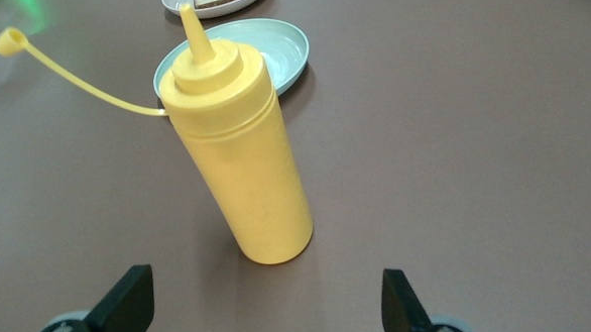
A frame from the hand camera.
how far do I still have to push forward to be even with the plate at (281, 42)
Measure in cm. No need to be exact. Tell me briefly.
About 38 cm along the axis.
Robot, is the yellow squeeze bottle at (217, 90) under 20 cm from your finger tips? True or false?
true
vertical distance from gripper axis to the plate at (281, 42) (end-effector frame) (cm)? No need to be exact. Tell me briefly.
Nudge it 14 cm up.
